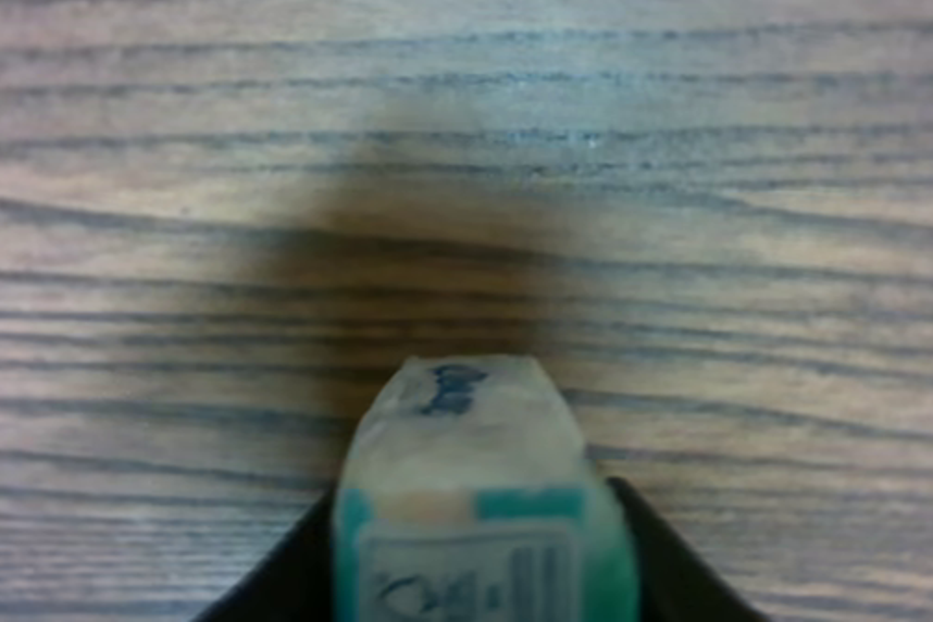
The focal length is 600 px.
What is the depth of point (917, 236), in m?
0.10
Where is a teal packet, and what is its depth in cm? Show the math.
Location: (480, 528)
Edge pixels: (339, 488), (608, 488)
Span in the image = 608 - 339 = 269 px
Actual span ≈ 3.0 cm
Depth = focal length · actual span / span in the image = 600 · 3.0 / 269 = 6.7 cm
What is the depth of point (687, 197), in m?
0.10
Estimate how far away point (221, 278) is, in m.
0.10
